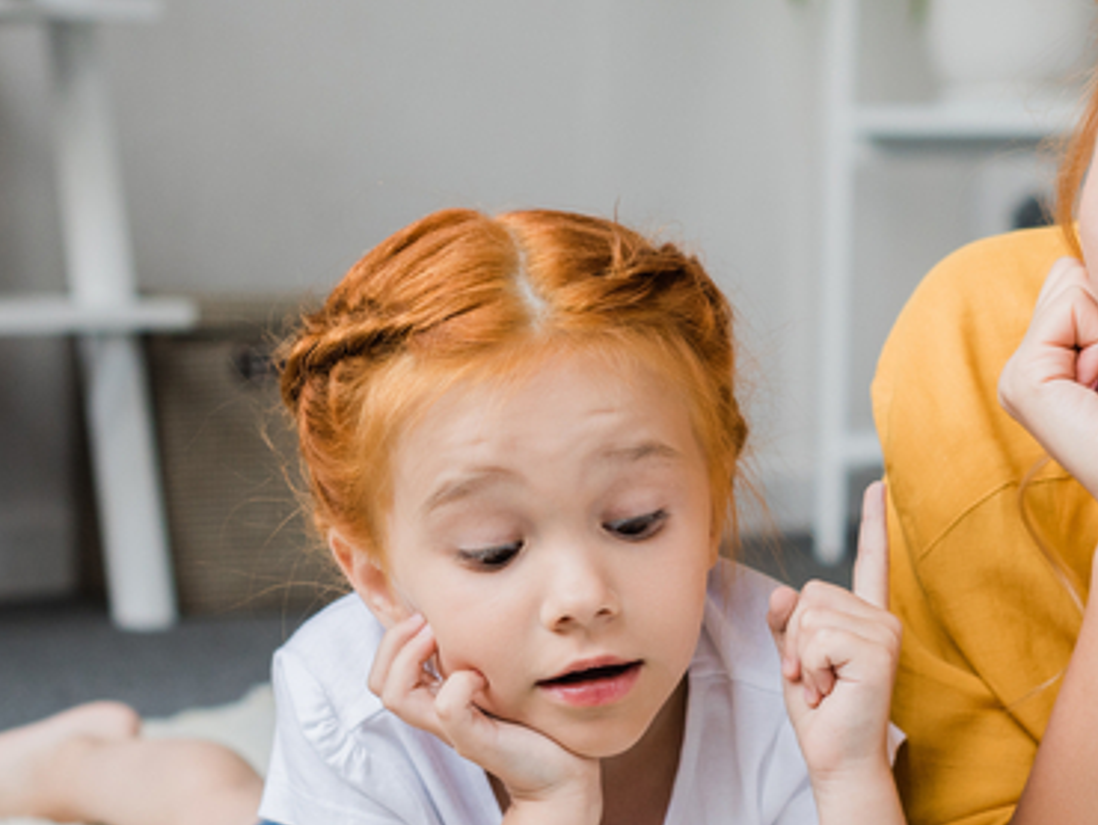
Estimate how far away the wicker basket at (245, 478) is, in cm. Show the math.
Edges: (217, 302), (261, 611)
True size ≈ 35.3 cm
Apparent size = √((261 - 217)² + (611 - 302)²) = 312 px
Focal length ≈ 2480 px
Depth = focal length · true size / apparent size = 2480 · 35.3 / 312 = 280.6 cm
